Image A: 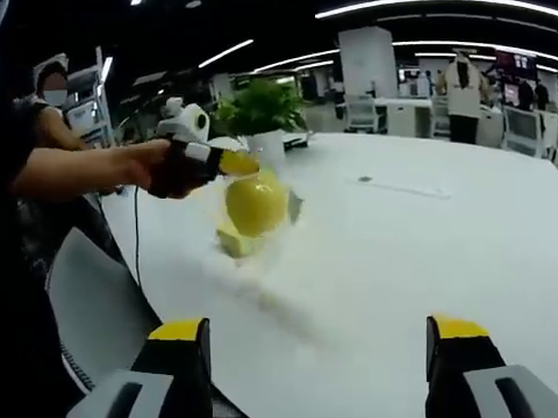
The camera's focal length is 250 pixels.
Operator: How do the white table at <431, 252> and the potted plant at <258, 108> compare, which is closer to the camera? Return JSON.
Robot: {"estimate": "white table"}
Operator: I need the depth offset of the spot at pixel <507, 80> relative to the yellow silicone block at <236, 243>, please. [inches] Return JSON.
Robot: {"estimate_in": 49.3}
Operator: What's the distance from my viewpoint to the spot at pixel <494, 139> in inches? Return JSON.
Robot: {"estimate_in": 74.2}
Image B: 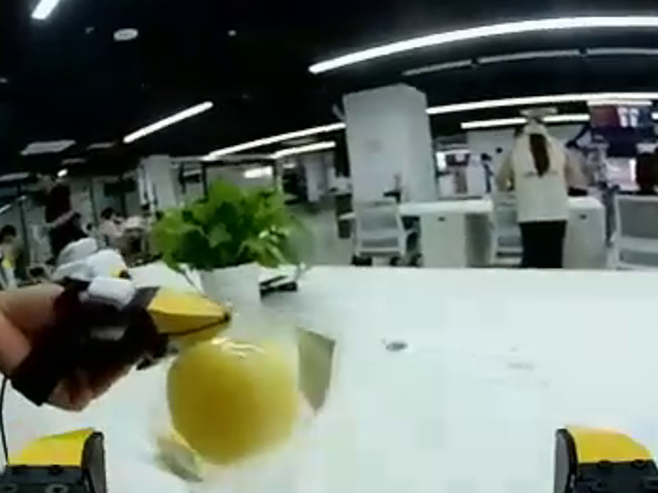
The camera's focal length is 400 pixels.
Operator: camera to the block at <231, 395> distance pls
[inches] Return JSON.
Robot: {"estimate_in": 8.0}
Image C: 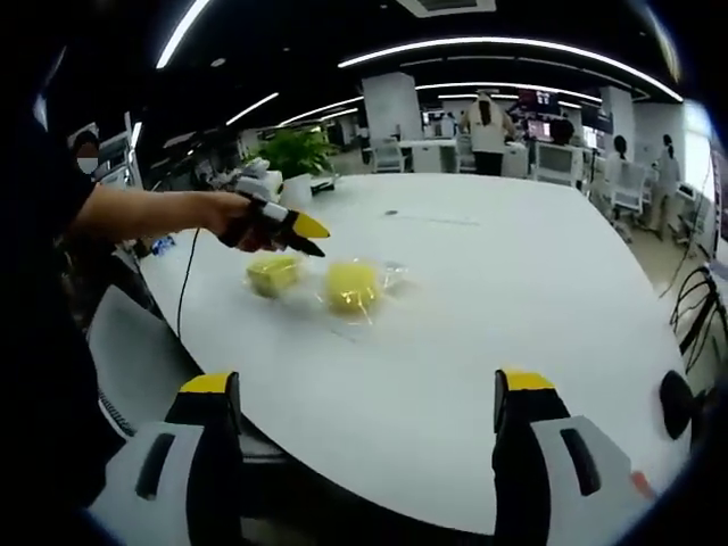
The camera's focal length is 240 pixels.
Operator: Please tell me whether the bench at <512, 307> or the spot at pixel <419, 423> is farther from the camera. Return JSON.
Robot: {"estimate": "bench at <512, 307>"}
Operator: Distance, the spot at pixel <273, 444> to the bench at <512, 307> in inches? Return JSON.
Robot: {"estimate_in": 13.5}
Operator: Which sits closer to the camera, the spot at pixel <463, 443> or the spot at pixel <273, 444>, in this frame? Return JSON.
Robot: {"estimate": "spot at pixel <463, 443>"}
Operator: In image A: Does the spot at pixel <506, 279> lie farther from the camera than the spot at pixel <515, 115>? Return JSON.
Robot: {"estimate": false}
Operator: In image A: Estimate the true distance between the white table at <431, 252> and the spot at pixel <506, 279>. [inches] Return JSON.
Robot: {"estimate_in": 5.4}
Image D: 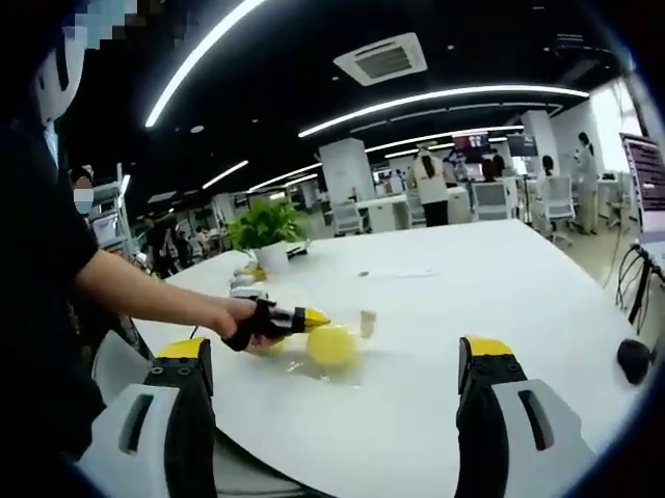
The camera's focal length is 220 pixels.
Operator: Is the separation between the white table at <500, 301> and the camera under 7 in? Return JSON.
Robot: {"estimate": false}
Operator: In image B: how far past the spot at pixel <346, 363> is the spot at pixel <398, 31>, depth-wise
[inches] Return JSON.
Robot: {"estimate_in": 118.8}
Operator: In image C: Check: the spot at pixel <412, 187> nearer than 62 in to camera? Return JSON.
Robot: {"estimate": true}
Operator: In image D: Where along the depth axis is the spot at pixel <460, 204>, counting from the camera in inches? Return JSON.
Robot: {"estimate_in": 101.3}
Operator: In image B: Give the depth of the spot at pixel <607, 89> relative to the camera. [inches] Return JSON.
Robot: {"estimate_in": 189.0}
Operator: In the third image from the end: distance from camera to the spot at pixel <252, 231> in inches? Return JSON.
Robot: {"estimate_in": 35.1}
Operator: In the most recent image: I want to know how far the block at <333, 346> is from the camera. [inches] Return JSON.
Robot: {"estimate_in": 13.0}
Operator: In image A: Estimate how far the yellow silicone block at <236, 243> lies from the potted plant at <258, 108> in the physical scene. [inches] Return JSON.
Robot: {"estimate_in": 23.1}
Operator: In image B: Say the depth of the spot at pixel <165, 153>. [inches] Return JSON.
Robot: {"estimate_in": 208.8}
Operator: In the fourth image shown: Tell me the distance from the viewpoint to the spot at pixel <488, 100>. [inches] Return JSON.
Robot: {"estimate_in": 133.5}
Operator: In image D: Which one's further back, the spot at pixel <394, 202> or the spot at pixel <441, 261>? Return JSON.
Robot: {"estimate": "spot at pixel <394, 202>"}
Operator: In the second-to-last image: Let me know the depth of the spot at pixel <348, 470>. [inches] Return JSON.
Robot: {"estimate_in": 6.3}
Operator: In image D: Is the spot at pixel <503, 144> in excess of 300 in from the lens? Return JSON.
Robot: {"estimate": false}
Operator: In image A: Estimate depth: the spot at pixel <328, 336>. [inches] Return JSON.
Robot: {"estimate_in": 10.2}
